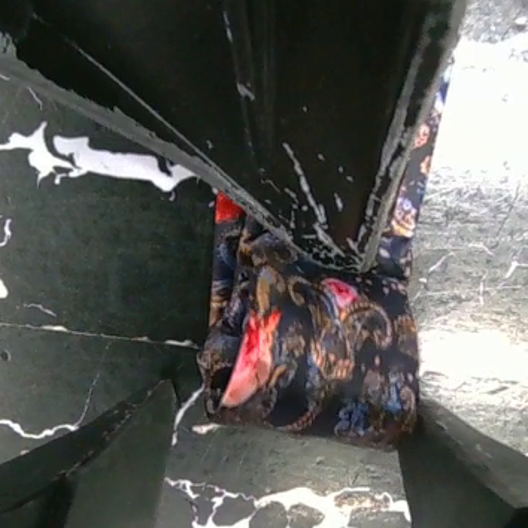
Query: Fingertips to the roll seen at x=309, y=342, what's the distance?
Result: About 1.6 in
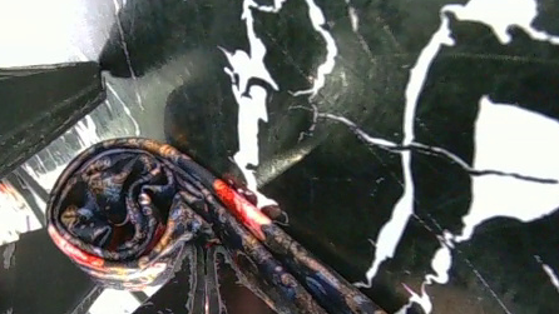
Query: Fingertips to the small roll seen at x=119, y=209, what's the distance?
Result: About 1.2 in
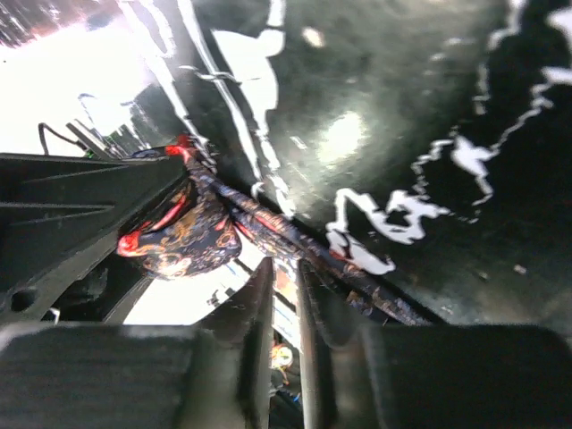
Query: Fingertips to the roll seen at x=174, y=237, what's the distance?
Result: About 1.9 in
